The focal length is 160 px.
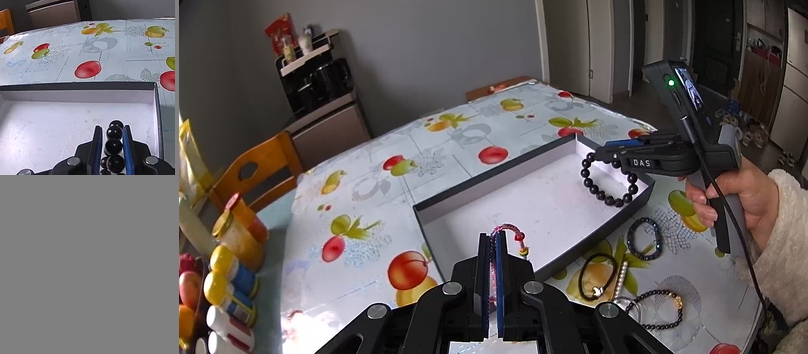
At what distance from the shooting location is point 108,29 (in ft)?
1.49

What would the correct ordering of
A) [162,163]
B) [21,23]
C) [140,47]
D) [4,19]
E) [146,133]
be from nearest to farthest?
[162,163] < [146,133] < [140,47] < [4,19] < [21,23]

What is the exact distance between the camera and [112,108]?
22.5 centimetres

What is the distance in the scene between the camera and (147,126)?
191 millimetres

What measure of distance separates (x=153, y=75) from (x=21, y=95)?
24.4 cm

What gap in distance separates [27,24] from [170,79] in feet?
5.14

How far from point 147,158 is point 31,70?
0.35 metres

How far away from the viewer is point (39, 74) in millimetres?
348

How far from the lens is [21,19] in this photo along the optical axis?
4.685ft

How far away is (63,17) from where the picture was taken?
101.1 centimetres

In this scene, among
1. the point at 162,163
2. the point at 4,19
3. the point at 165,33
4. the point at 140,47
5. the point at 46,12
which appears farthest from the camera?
the point at 46,12

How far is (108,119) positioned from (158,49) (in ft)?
0.71

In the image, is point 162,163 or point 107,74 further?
point 107,74

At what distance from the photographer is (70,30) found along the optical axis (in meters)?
0.52

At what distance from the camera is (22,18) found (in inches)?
55.69

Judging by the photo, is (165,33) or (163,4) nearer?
(165,33)

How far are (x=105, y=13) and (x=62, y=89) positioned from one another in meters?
1.22

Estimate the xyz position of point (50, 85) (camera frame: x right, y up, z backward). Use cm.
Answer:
(-5.7, 0.2, -24.3)

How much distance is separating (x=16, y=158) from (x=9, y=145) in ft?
0.10

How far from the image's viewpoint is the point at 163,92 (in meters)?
0.23

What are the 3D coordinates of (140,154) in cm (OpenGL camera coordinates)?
(2.9, -3.8, -8.1)

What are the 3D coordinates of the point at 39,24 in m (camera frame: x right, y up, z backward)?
(-0.366, 0.463, -1.072)

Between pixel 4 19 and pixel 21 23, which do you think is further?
pixel 21 23
